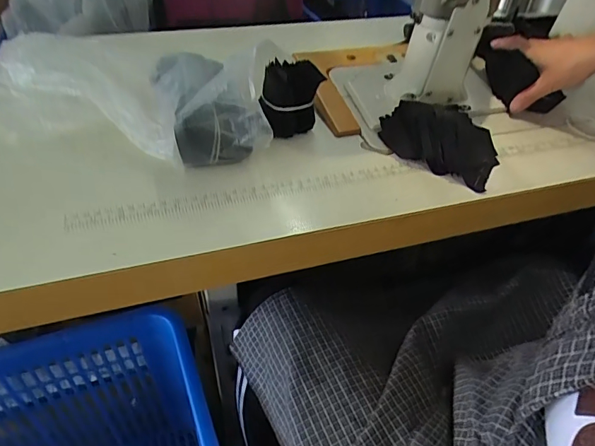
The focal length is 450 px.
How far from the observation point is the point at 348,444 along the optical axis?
0.400 meters

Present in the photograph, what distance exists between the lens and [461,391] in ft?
1.317

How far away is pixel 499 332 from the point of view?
57.6 centimetres

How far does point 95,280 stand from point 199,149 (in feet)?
0.550

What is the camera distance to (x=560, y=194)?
50.0 cm

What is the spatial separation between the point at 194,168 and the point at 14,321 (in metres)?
0.216

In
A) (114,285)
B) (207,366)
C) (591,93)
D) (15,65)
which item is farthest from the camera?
(207,366)

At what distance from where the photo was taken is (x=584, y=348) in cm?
21.8

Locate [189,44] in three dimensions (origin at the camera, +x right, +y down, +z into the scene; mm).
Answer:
(-199, -328, 843)

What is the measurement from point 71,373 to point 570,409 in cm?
57.8

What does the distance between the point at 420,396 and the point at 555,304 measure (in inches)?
10.54

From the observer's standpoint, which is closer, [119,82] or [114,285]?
[114,285]

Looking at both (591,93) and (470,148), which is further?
(591,93)

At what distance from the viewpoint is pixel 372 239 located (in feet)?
1.457

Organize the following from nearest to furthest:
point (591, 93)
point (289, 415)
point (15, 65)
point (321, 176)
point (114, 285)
point (114, 285) < point (289, 415) < point (321, 176) < point (15, 65) < point (591, 93)

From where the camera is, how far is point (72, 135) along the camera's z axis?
1.672ft

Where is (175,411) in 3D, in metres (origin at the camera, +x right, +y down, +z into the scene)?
(-0.195, 0.301, 0.705)

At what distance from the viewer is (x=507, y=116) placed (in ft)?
1.952

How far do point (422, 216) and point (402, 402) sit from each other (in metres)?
0.182

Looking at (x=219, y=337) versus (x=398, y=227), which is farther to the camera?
(x=219, y=337)

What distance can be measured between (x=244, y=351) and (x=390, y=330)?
0.186 m

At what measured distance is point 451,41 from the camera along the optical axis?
1.694 ft

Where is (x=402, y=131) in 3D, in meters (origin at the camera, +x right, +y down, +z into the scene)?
(0.122, -0.106, 0.520)
